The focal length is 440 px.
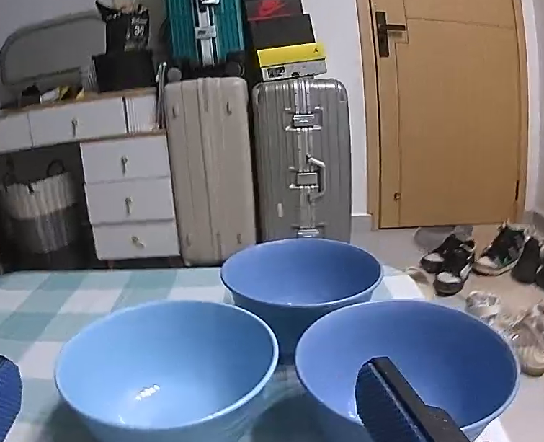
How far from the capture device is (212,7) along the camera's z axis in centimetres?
146.8

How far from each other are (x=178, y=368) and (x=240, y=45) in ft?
4.566

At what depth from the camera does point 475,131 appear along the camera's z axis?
208.9cm

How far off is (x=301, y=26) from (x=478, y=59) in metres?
1.024

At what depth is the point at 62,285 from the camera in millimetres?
626

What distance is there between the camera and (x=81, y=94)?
1537mm

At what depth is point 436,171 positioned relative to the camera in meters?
2.138

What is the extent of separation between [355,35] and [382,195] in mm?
781

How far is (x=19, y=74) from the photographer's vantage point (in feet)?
5.968

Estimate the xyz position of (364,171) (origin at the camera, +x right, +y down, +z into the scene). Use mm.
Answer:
(453, -237, 2120)

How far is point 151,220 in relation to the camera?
64.61 inches

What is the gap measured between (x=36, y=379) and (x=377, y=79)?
77.06 inches

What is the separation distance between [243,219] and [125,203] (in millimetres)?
450

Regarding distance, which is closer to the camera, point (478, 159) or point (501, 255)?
point (501, 255)

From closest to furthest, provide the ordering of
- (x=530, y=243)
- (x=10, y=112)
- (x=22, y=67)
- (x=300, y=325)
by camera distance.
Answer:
(x=300, y=325)
(x=10, y=112)
(x=530, y=243)
(x=22, y=67)

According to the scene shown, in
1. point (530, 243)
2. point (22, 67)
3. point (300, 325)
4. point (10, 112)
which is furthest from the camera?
point (22, 67)

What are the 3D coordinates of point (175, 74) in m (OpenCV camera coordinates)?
(-0.337, -0.539, 1.533)

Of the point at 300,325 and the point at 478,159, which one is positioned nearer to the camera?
the point at 300,325

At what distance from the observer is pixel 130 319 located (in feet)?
1.203

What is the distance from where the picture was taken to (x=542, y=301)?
1.398 metres

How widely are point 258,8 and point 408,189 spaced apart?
1.134 m

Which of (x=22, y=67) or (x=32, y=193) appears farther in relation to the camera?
(x=22, y=67)

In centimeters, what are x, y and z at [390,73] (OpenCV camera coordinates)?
(58.3, -69.7, 198.7)
